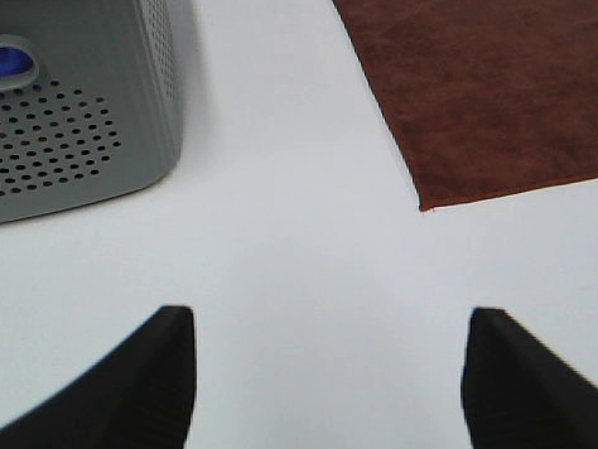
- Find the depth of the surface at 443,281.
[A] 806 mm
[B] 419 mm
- B
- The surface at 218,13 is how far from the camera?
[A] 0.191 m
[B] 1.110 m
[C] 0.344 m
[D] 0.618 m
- D
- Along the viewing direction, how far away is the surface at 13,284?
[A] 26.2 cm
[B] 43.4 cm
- B
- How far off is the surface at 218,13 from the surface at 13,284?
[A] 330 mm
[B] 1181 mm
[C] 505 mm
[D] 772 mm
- A
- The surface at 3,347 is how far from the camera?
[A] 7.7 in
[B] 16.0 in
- B
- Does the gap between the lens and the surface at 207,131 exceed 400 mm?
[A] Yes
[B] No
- A
